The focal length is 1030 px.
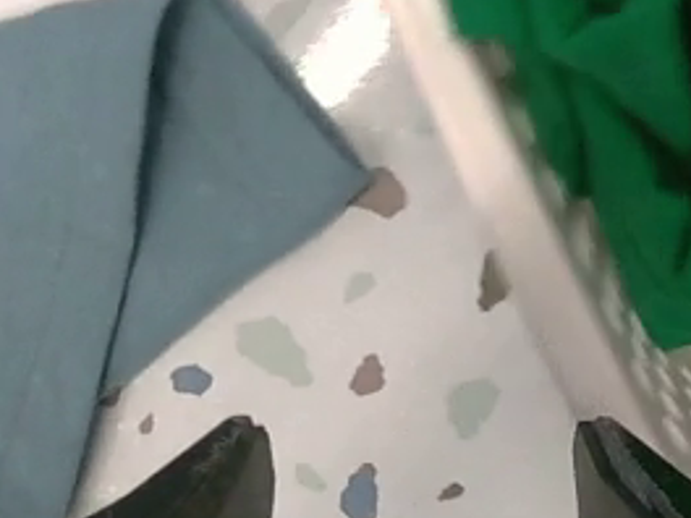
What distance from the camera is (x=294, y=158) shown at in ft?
0.787

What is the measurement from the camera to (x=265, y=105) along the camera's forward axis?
240 mm

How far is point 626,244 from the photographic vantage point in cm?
16.4

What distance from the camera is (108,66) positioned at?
244 mm

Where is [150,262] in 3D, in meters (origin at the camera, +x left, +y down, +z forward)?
(0.045, 0.001, 0.247)

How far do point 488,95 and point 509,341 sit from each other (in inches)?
4.14

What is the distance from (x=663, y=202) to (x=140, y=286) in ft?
0.450

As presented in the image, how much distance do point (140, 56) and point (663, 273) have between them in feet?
0.444

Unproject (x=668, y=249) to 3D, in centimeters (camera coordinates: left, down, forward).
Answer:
(-5.1, -0.1, 15.8)

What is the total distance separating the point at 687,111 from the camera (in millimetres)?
137

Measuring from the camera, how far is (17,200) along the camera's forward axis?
251mm

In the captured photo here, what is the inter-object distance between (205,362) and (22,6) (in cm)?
9.2

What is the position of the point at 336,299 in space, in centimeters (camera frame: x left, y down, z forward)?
(0.2, 1.0, 24.1)

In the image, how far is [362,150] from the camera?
0.237 meters

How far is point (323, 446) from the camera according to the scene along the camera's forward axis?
24.5cm

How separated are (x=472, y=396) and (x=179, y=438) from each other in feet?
0.235

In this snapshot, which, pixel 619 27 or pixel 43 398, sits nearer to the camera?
pixel 619 27

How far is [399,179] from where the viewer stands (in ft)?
0.776
